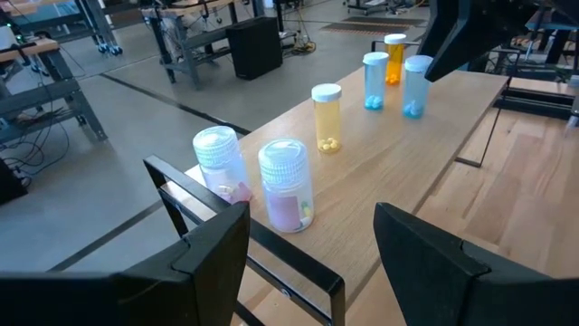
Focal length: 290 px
Question: How wide do my fingers need to spread to hold the pale yellow bottle at <327, 91>? Round it.
Answer: Around 2 cm, I'd say.

Question: Length of the pale yellow bottle at <327, 91>? Round it.
Answer: Probably 6 cm.

